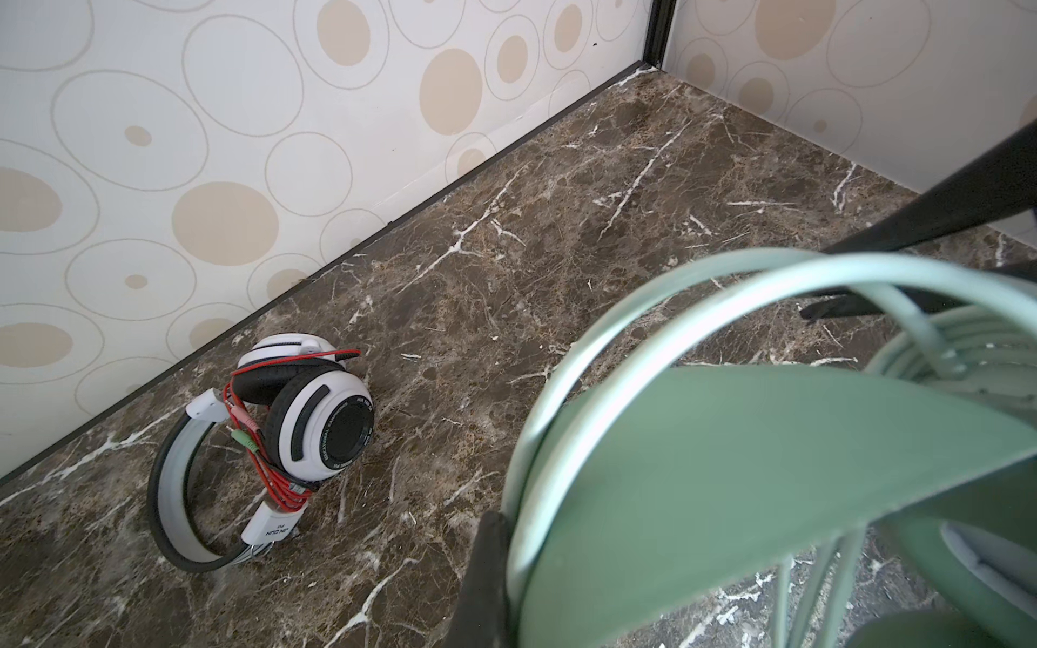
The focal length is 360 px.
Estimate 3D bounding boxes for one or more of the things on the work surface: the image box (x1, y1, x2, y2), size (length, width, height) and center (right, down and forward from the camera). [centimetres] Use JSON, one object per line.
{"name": "white headphones", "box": [147, 333, 374, 572], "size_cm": [23.4, 15.9, 9.9], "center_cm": [-25.3, 11.7, 34.8]}

